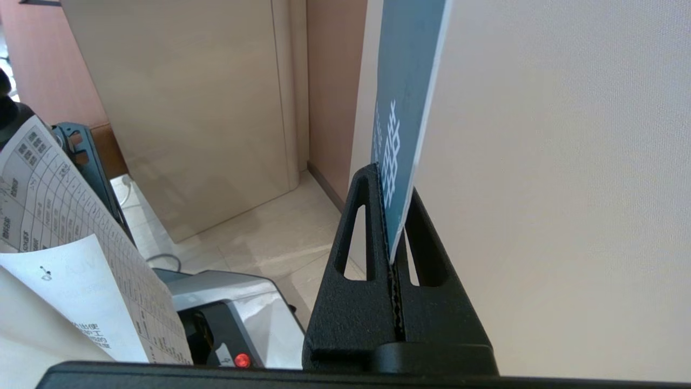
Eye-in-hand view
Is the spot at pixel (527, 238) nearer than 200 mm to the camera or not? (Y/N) N
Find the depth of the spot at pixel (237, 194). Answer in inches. About 40.8 in.
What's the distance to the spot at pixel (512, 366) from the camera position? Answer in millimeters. Approximately 625 mm.
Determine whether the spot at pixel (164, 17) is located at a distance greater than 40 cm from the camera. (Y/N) Y
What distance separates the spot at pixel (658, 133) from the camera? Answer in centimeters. Its depth is about 28.6 cm.
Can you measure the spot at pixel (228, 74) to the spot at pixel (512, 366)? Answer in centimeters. About 81.5 cm apart.
